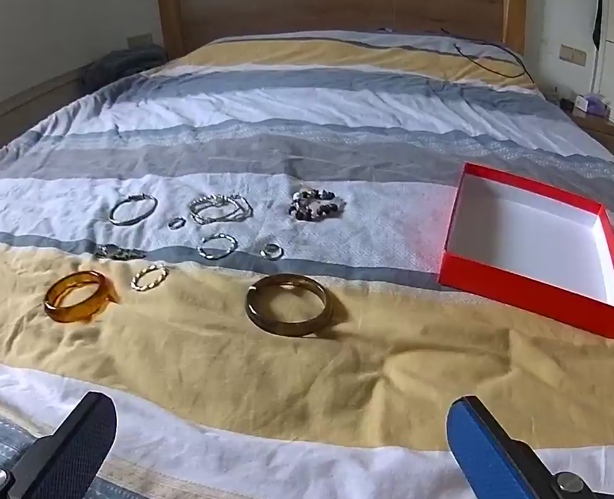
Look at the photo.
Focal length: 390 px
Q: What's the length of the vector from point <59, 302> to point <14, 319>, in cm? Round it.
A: I'd say 6 cm.
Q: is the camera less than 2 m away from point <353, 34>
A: Yes
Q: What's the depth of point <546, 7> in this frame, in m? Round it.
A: Point <546, 7> sits about 1.43 m away.
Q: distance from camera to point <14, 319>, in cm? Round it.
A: Roughly 32 cm from the viewpoint.
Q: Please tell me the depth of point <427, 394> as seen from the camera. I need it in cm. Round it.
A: Roughly 26 cm.
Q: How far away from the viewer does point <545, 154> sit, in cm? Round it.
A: It's about 65 cm away.
